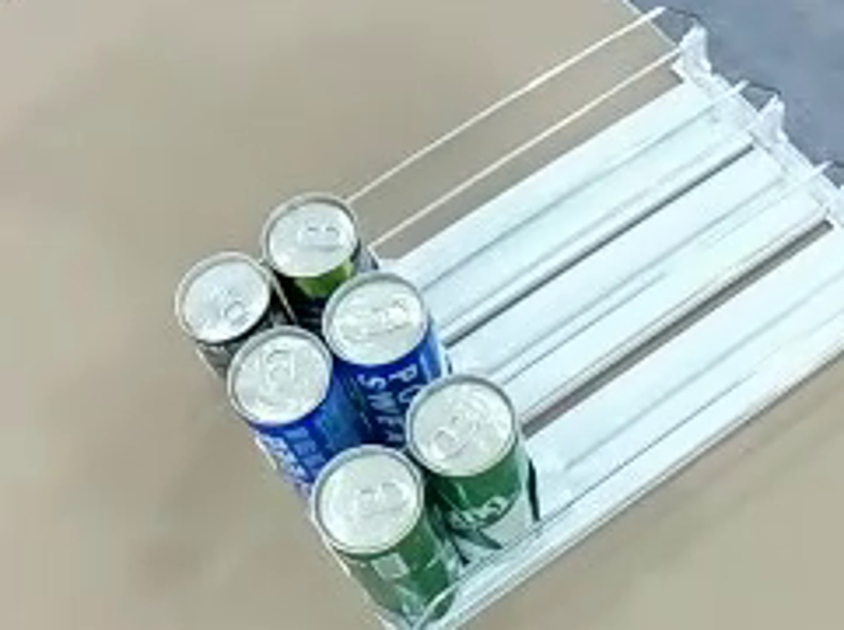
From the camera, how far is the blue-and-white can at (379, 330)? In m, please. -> 0.593 metres.
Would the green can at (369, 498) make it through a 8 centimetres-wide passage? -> Yes.
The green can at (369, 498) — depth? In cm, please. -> 56.0 centimetres.
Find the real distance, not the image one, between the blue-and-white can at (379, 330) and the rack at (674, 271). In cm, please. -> 22.5 centimetres.
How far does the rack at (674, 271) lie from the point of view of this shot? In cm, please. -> 75.1 centimetres.
